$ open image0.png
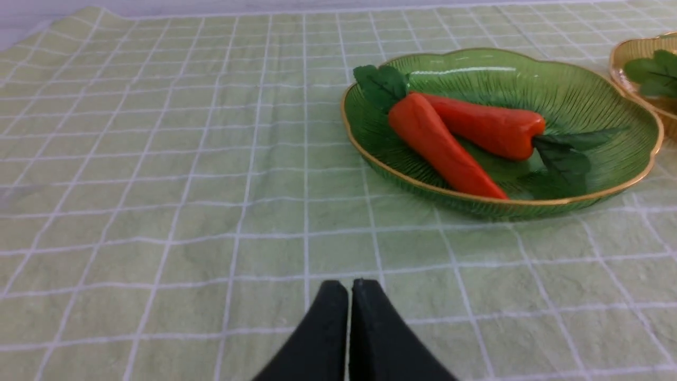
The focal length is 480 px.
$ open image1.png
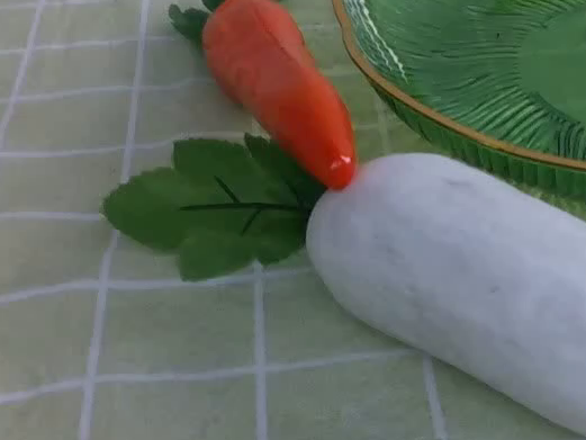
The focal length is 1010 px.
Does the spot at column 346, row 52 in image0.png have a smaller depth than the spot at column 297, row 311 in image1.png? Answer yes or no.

No

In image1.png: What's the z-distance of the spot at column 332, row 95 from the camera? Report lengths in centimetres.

31.1 cm

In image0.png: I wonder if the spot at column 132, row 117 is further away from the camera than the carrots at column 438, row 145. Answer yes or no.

Yes

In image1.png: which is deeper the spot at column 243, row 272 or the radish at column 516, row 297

The spot at column 243, row 272

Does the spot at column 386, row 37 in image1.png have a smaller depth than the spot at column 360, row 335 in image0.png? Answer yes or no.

No

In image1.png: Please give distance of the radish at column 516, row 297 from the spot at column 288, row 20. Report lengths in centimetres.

16.7 cm

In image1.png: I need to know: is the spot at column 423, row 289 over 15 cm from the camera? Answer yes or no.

Yes

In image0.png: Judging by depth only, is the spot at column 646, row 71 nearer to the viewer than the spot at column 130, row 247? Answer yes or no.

No

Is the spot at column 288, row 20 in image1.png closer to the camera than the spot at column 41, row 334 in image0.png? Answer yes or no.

No

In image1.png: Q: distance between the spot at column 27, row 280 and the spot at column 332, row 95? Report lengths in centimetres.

11.5 cm

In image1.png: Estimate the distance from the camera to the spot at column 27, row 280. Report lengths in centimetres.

33.4 cm

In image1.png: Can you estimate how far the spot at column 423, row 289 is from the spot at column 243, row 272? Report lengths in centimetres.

8.1 cm

